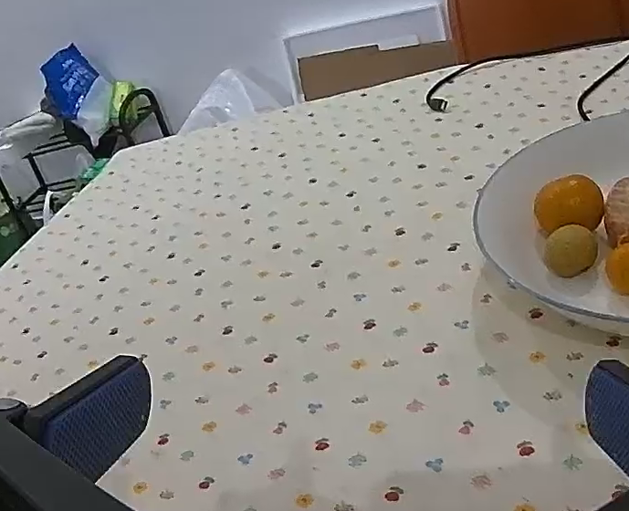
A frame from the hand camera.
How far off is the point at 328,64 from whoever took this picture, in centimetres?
Roughly 184.4 centimetres.
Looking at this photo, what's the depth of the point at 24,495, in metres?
The depth is 0.066 metres.
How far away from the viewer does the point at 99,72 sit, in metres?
Somewhere near 2.089 metres.
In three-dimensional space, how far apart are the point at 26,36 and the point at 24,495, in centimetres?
Best guess: 234.7 centimetres.
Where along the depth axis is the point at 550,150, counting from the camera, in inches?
15.5 inches or so.
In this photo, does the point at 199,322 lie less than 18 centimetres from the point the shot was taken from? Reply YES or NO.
NO.
